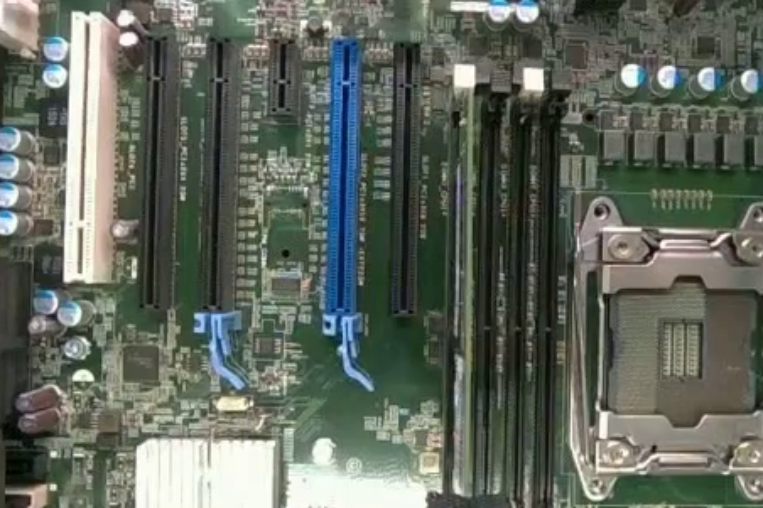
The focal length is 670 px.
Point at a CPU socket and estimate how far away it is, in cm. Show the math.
Position in the image: (682, 365)
Opposite edges: (687, 230), (687, 473)
Size in pixels = 473 − 230 = 243 px
Actual size ≈ 8.3 cm
Distance = focal length × actual size / size in pixels = 670 × 8.3 / 243 = 22.9 cm
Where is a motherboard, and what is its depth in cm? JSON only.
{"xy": [465, 205], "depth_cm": 21.4}
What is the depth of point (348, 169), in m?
0.218
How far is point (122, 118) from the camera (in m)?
0.224
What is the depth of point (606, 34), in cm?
23.1
